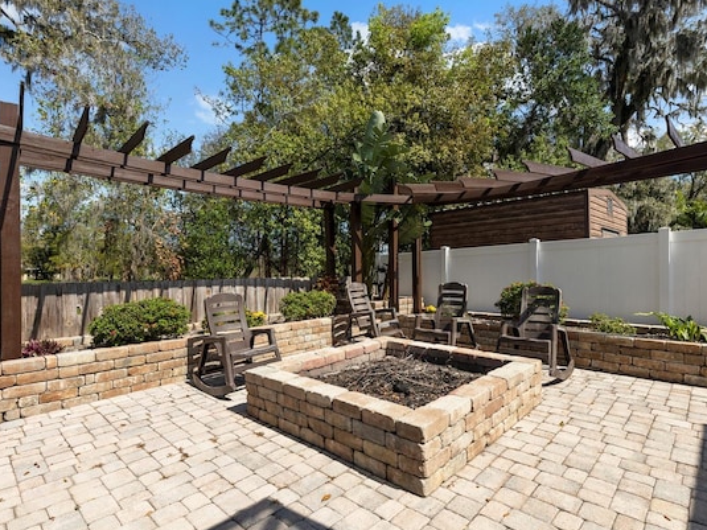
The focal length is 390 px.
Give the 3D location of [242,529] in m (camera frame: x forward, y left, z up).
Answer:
(2.23, 0.62, -1.50)

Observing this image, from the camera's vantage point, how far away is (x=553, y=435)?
3.28 metres

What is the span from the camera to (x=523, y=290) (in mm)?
5692

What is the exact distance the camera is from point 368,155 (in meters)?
8.16

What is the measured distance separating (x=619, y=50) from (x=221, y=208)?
15.6 meters

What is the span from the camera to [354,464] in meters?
2.93

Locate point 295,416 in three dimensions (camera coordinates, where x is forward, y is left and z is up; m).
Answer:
(3.47, 0.51, -1.35)

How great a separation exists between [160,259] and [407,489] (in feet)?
30.6

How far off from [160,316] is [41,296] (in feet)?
5.26

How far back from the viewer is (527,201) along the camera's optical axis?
31.7 ft

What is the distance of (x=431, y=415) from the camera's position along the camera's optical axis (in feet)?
8.65

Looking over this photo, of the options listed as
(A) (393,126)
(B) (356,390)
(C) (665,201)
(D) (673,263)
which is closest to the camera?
(B) (356,390)

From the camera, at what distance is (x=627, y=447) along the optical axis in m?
3.01

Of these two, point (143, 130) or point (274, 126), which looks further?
point (274, 126)

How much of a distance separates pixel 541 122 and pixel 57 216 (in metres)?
15.3

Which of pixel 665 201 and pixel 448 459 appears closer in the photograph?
pixel 448 459

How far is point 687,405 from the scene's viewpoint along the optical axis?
387cm

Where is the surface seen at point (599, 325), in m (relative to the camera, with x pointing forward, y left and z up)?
(5.60, -3.65, -0.90)

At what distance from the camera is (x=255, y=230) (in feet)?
36.5

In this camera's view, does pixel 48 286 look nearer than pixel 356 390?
No

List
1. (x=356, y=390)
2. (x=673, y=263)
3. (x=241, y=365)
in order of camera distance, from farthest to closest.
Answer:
(x=673, y=263), (x=241, y=365), (x=356, y=390)

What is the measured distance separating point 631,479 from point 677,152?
4331 millimetres

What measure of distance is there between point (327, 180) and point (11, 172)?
4.30 metres
